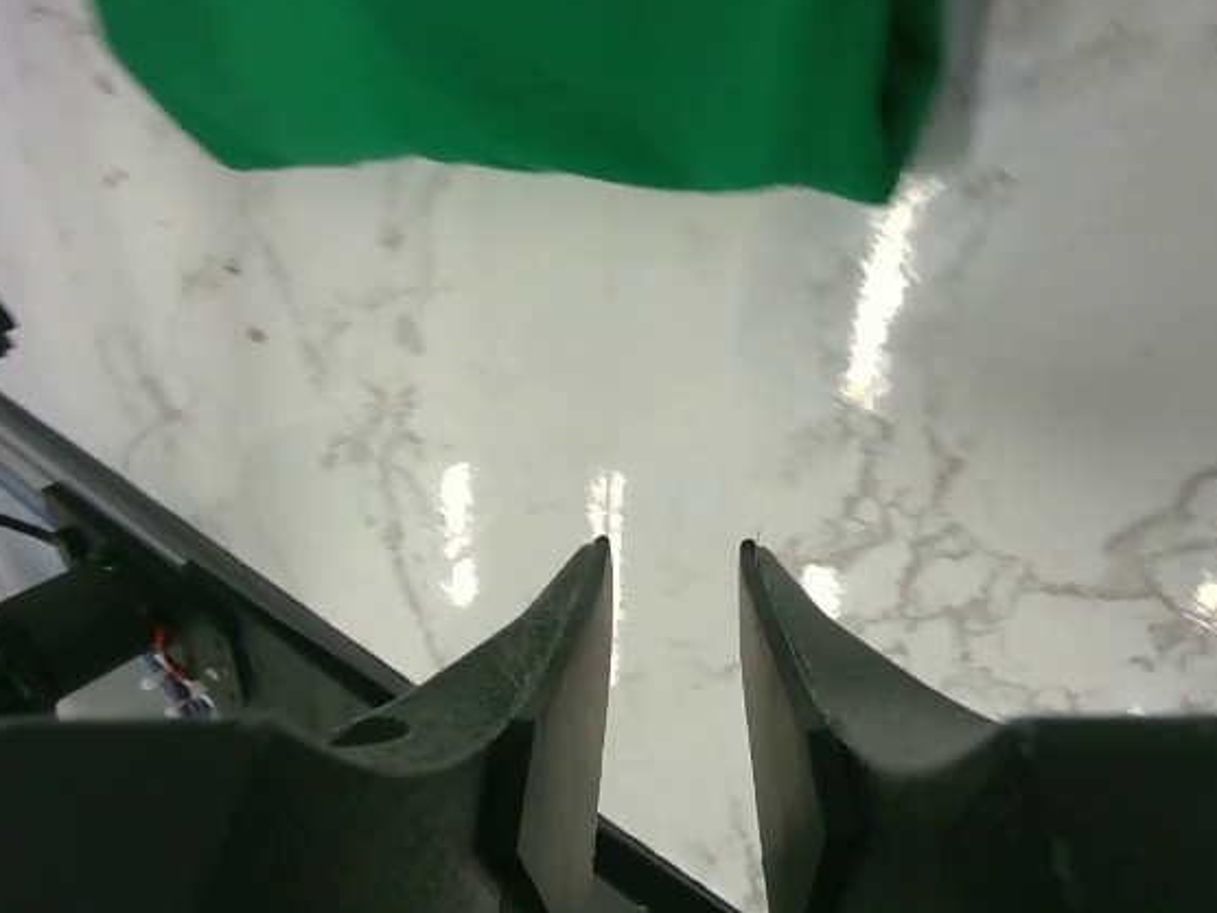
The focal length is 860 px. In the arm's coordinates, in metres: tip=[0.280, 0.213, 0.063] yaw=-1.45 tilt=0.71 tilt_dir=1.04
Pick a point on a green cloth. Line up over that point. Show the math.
Green cloth: at (716, 55)
Going straight down, the gripper lands at: (826, 437)
Offset right in the picture ≈ -0.018 m
Offset up in the picture ≈ 0.080 m
Picture right, in the arm's axes = (cos(yaw), sin(yaw)) = (cos(-1.45), sin(-1.45)) = (0.121, -0.993)
Picture up, in the arm's axes = (-sin(yaw), cos(yaw)) = (0.993, 0.121)
Move = offset right × picture right + offset up × picture up = -0.018 × (0.121, -0.993) + 0.080 × (0.993, 0.121) = (0.077, 0.028) m
Goal = tip + move = (0.280, 0.213) + (0.077, 0.028) = (0.357, 0.241) m
Length of the move = √(0.077² + 0.028²) = 0.082 m
Lined up before moving (within 0.02 m)? 0.082 ≥ 0.02, so no
